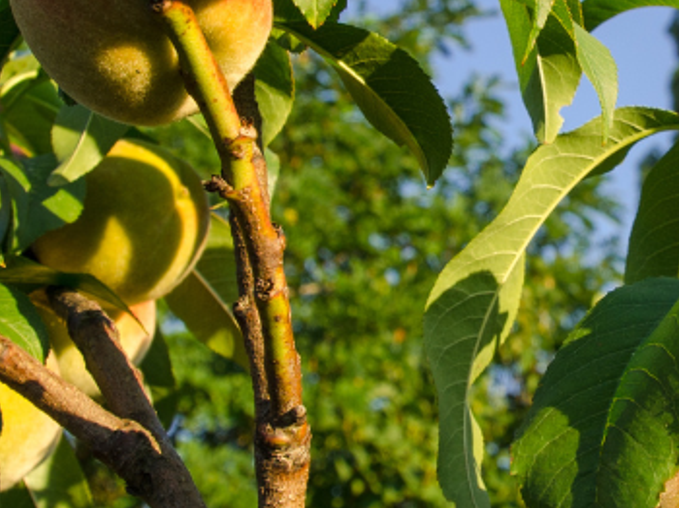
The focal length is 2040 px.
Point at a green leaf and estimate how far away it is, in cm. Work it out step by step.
Position in the image: (499, 287)
Opposite edges: (441, 485), (619, 109)
Apparent size = √((619 - 441)² + (485 - 109)²) = 416 px
Real size ≈ 11.3 cm
Distance from the camera = focal length · real size / apparent size = 2040 · 11.3 / 416 = 55.4 cm
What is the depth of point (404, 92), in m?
0.599
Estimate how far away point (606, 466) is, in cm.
50.5
